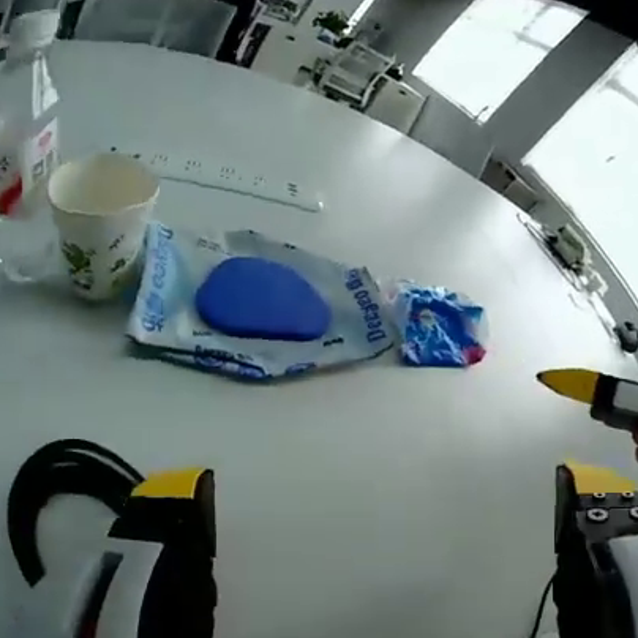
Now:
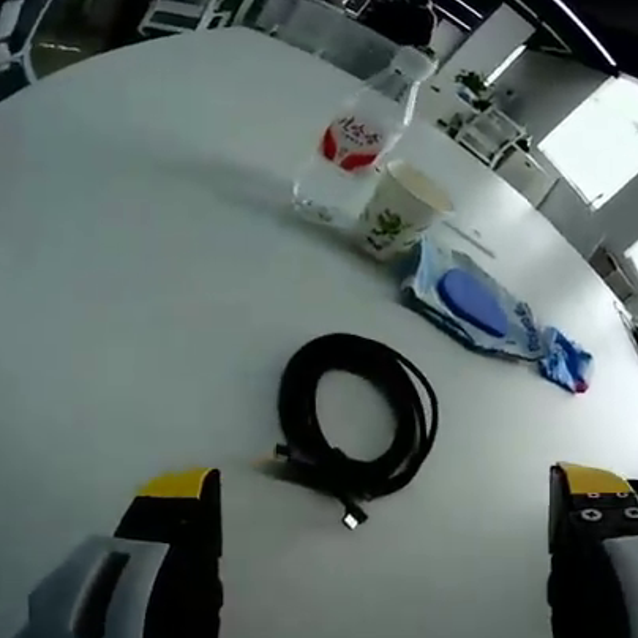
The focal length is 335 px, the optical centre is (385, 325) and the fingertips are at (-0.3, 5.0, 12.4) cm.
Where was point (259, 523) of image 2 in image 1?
out of view
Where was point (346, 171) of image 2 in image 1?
[5, 215]
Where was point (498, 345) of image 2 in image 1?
[305, 358]
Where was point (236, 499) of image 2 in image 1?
out of view
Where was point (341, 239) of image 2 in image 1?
[55, 290]
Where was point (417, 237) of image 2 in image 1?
[125, 254]
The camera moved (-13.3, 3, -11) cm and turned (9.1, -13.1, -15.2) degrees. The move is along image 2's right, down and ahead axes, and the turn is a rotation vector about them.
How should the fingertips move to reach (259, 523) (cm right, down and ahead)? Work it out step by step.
Same point in image 1: out of view, so can't triangulate
Depth by eye ≈ 14.1 cm
Right of the camera ≈ -6.5 cm
Down from the camera ≈ 10.1 cm
From the fingertips = (right, down, depth) - fingertips = (-6.5, 10.1, 14.1) - (-0.3, 5.0, 12.4) = (-6.2, 5.1, 1.7) cm
If I closed now, would that point be between the fingertips? no
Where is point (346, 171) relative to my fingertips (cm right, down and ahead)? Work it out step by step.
Same point in image 1: (5, 215)
Lens distortion: too large to triangulate
Depth by eye ≈ 24.7 cm
Right of the camera ≈ -3.1 cm
Down from the camera ≈ -12.3 cm
From the fingertips = (right, down, depth) - fingertips = (-3.1, -12.3, 24.7) - (-0.3, 5.0, 12.4) = (-2.8, -17.3, 12.3) cm
If I closed now, would that point be between the fingertips? no
